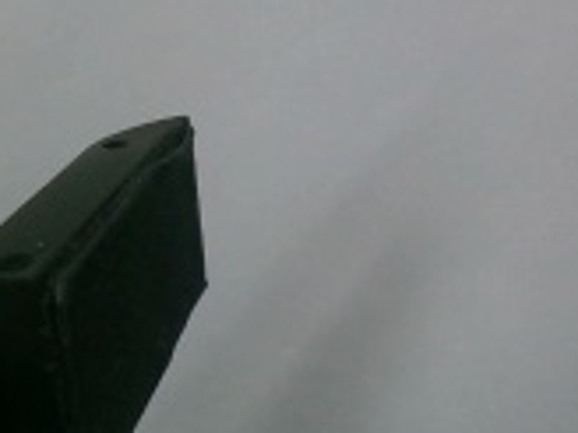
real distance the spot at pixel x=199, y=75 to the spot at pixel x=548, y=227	9.3cm
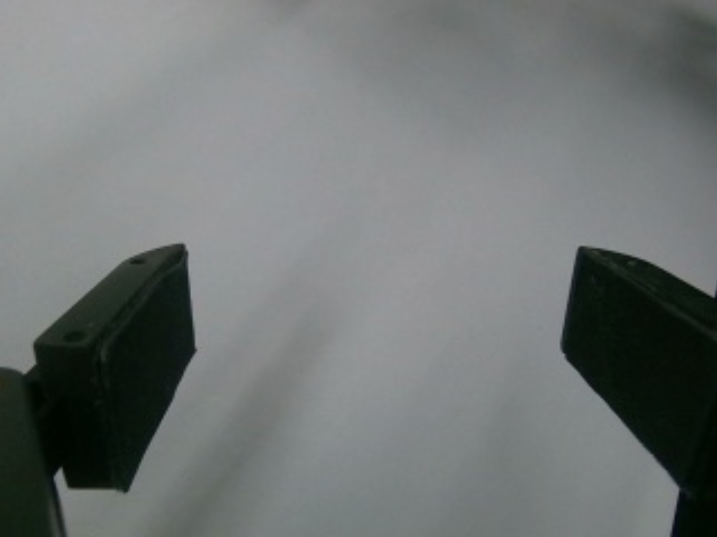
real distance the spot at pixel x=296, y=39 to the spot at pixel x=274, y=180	8.7cm
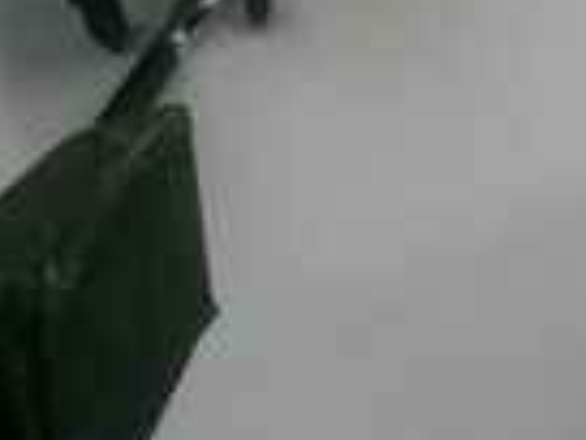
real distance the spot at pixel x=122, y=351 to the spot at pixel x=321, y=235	19.0cm
